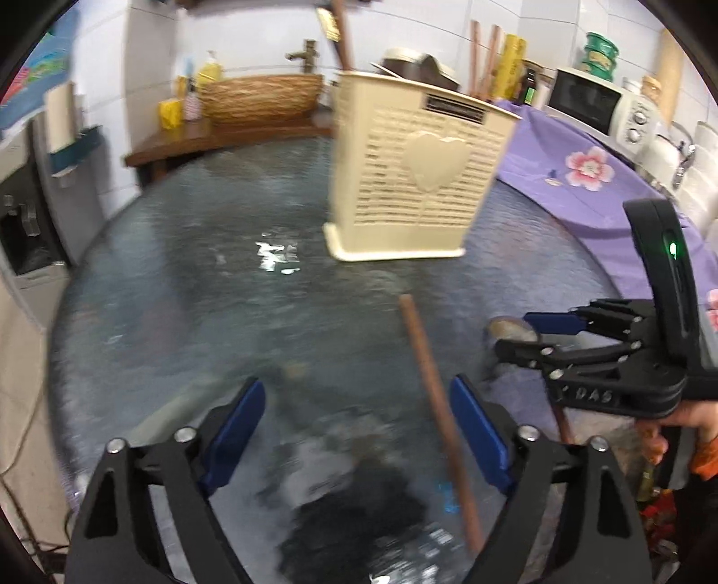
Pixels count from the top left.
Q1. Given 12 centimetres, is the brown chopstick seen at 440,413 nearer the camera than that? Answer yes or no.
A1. No.

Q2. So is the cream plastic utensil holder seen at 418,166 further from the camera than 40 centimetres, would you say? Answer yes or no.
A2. No.

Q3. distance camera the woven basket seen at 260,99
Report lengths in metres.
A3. Around 0.526 metres.

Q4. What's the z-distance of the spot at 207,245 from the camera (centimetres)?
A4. Around 24.1 centimetres.

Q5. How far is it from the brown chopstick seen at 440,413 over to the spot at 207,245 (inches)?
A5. Around 9.9 inches.

